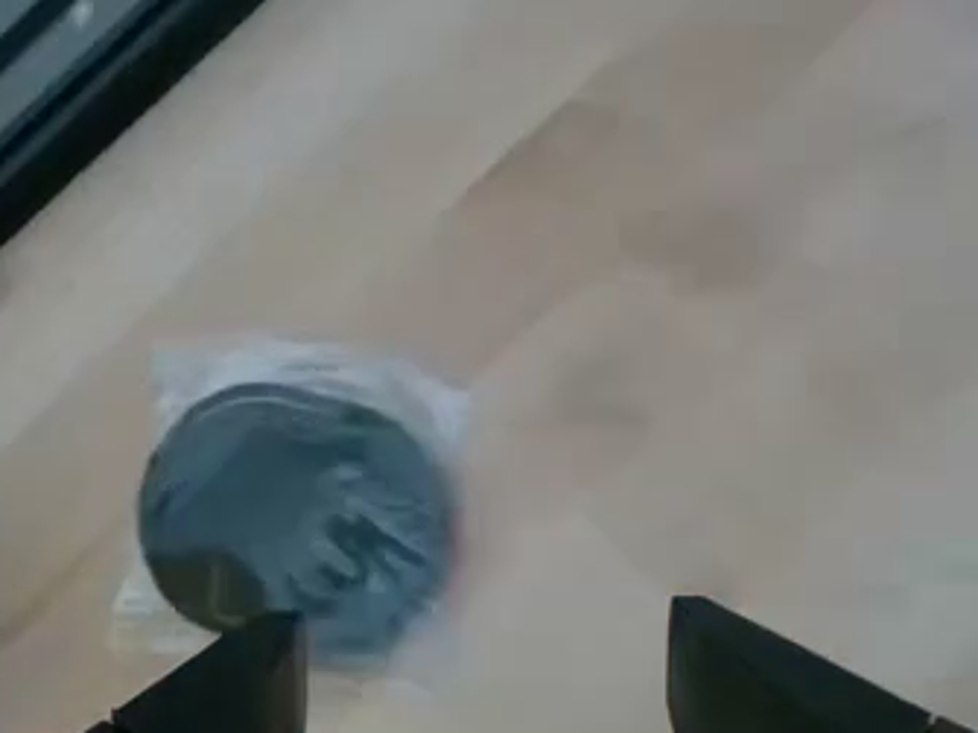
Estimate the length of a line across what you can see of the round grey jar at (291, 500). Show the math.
True size ≈ 9.6 cm
Edge pixels: (145, 476), (455, 528)
Size in pixels = √((455 - 145)² + (528 - 476)²) = 314 px
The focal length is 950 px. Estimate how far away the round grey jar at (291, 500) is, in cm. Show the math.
Distance from the camera = focal length · true size / size in pixels = 950 · 9.6 / 314 = 29.0 cm
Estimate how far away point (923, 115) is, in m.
0.262
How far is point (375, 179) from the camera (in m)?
0.302
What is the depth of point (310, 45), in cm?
32.3
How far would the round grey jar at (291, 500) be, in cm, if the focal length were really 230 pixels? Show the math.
Distance from the camera = focal length · true size / size in pixels = 230 · 9.6 / 314 = 7.0 cm
